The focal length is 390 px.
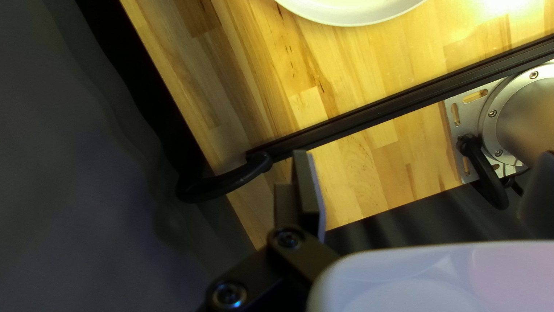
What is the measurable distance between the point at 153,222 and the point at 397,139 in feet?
1.02

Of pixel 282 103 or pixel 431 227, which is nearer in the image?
pixel 282 103

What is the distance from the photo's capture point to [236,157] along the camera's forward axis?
0.47 m

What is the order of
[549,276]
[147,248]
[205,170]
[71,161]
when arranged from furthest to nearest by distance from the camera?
[205,170], [147,248], [71,161], [549,276]

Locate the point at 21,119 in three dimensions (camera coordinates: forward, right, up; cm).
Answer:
(34.9, -23.5, 3.3)

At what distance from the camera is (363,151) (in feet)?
1.57

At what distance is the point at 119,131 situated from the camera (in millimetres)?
476

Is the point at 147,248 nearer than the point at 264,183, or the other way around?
the point at 147,248

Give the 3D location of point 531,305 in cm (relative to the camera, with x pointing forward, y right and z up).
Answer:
(6.8, 4.4, -2.6)

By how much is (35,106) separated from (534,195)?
1.325 feet

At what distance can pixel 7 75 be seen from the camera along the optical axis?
35.1 cm

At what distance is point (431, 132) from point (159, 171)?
0.35 metres

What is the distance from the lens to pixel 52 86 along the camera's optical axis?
0.40 metres

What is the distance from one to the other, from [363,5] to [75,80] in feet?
1.06

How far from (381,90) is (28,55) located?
37.4 cm

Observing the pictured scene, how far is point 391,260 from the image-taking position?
7.7 cm

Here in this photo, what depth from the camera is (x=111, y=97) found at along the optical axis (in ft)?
1.49

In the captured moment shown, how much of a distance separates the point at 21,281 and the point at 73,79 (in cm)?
23.2

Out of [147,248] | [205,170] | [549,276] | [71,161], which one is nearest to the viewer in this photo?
[549,276]

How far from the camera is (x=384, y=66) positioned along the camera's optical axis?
43.4 centimetres

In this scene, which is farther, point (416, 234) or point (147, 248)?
point (416, 234)

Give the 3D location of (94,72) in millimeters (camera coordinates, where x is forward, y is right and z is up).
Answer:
(437, -208, 95)

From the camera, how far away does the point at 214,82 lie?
1.405ft
